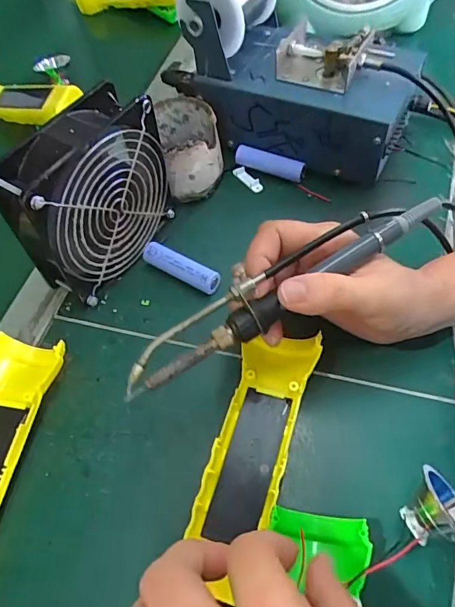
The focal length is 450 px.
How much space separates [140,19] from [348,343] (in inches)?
22.72

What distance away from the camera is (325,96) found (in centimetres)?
37.0

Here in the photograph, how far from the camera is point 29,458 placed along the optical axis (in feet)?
0.95

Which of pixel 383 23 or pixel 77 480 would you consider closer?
pixel 77 480

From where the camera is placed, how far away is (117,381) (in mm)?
319

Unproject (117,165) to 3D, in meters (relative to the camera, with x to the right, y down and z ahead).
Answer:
(-0.075, -0.094, 0.308)

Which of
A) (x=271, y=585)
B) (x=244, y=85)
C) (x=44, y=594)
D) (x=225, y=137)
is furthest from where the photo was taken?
(x=225, y=137)

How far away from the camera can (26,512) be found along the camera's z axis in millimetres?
275

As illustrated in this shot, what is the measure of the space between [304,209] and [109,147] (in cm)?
19.9

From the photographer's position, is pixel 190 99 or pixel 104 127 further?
pixel 190 99

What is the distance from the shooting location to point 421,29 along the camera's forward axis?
1.855ft

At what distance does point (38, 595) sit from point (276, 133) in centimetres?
37.9

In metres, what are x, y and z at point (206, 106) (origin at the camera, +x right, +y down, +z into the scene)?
(-0.019, -0.172, 0.396)

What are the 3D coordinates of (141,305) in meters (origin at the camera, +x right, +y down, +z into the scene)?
(-0.067, 0.002, 0.353)

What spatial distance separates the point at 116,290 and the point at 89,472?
140 mm

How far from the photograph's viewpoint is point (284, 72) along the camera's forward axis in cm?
38.9

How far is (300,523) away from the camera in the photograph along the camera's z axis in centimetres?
25.5

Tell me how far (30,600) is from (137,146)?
28.6 centimetres

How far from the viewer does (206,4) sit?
0.35 metres

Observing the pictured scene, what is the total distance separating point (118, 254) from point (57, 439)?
0.14 metres

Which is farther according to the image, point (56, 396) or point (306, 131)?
point (306, 131)

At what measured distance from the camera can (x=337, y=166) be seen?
399 millimetres

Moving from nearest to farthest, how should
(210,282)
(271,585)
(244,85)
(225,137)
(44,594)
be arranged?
(271,585) < (44,594) < (210,282) < (244,85) < (225,137)
